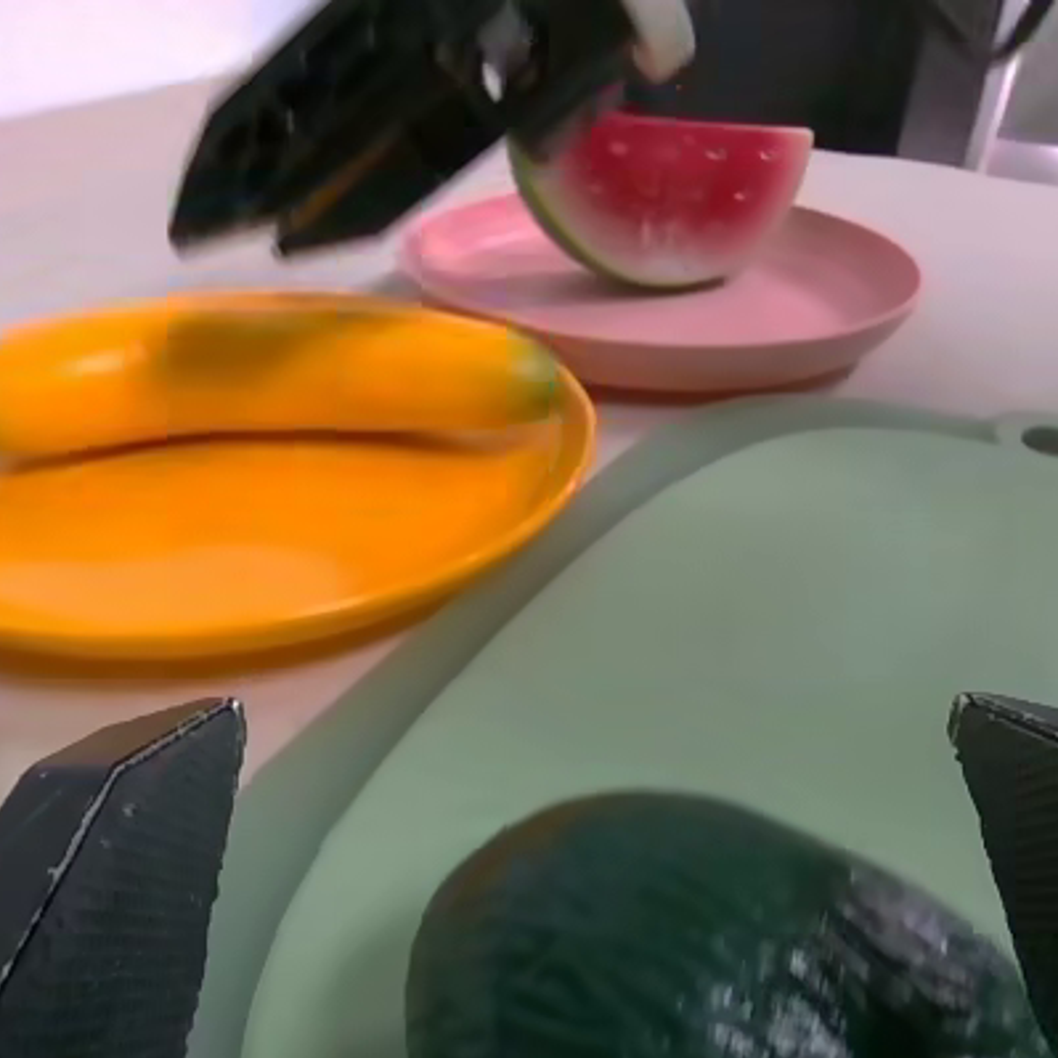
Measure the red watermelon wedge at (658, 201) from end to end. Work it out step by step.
True size ≈ 10.4 cm
Endpoints: (520, 189), (787, 214)
Size in pixels = sqrt((787 - 520)^2 + (214 - 189)^2) = 268 px
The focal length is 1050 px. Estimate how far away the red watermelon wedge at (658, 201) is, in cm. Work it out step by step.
Distance from the camera = focal length * true size / size in pixels = 1050 * 10.4 / 268 = 40.7 cm
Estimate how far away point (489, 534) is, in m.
0.256
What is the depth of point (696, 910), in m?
0.099
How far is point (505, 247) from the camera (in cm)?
44.7
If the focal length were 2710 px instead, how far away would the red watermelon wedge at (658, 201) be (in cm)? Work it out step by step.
Distance from the camera = focal length * true size / size in pixels = 2710 * 10.4 / 268 = 105.2 cm
